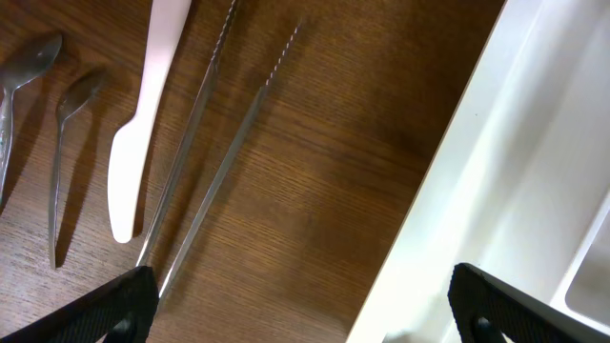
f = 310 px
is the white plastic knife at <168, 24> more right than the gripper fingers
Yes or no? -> No
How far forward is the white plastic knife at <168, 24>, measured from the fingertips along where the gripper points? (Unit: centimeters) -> Estimated 14.0 centimeters.
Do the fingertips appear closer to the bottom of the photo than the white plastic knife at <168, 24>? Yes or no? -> Yes.
